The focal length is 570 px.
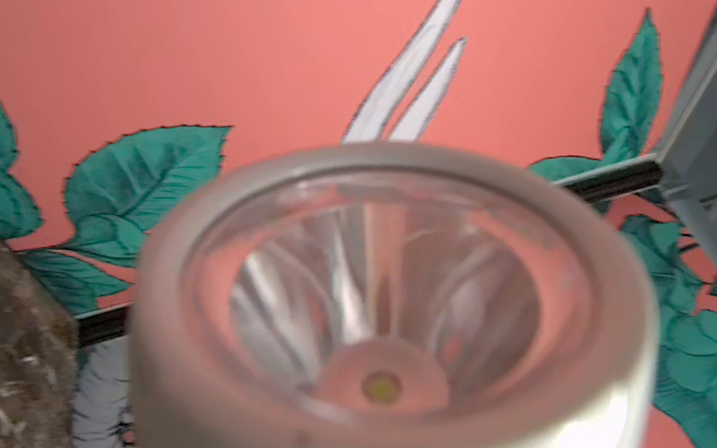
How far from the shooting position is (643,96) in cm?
85.1

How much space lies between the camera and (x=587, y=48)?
0.735 meters

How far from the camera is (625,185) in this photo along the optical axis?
96.2 cm

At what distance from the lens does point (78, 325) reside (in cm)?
85.9

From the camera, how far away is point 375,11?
23.23 inches

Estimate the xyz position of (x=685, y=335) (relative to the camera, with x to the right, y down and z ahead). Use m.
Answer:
(0.481, 0.151, 0.835)

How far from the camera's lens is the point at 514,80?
740 mm

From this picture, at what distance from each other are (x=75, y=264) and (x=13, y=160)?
0.639 feet

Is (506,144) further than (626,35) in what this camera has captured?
Yes

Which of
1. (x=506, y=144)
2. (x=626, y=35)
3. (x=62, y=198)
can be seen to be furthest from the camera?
(x=506, y=144)

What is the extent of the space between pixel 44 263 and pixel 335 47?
455mm

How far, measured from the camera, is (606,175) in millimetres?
965

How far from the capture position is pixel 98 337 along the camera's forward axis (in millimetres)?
870

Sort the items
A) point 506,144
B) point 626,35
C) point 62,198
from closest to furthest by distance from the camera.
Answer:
point 62,198 → point 626,35 → point 506,144

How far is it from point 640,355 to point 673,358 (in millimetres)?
875

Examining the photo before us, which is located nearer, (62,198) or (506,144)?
(62,198)

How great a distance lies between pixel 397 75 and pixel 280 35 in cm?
15.8

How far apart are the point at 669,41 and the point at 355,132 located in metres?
0.464

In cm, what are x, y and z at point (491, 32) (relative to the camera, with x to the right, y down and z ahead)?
(16.1, -21.7, 66.5)

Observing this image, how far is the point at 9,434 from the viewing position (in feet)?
1.908

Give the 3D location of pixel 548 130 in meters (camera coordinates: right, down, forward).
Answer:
(0.288, -0.134, 0.841)

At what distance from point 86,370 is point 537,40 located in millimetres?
759
